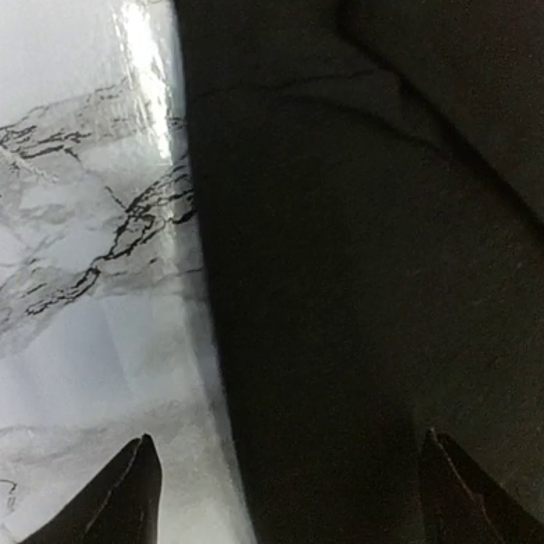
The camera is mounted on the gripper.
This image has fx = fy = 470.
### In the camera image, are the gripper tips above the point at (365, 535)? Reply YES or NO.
YES

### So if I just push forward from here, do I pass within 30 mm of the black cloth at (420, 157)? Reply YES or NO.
NO

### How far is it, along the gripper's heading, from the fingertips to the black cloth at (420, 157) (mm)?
52

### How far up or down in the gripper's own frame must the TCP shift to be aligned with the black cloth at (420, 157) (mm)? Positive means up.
52

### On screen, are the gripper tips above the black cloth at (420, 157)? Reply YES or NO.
NO

